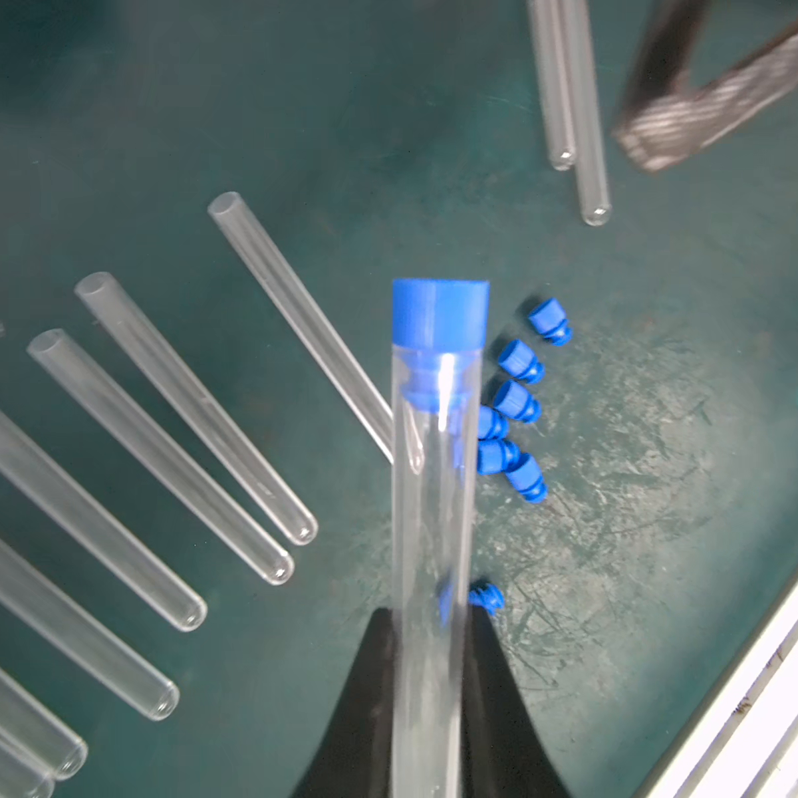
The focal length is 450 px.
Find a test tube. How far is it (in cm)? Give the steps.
Location: (77, 372)
Endpoints: (39, 335), (287, 579)
Span in the image = √((287 - 39)² + (579 - 335)²) = 348 px
Actual span ≈ 15.4 cm
Distance from the camera = focal length × actual span / span in the image = 450 × 15.4 / 348 = 19.9 cm
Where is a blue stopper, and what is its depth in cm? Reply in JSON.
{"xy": [547, 317], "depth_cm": 21.9}
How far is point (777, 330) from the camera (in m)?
0.24
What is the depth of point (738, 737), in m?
0.23
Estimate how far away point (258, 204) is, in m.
0.21
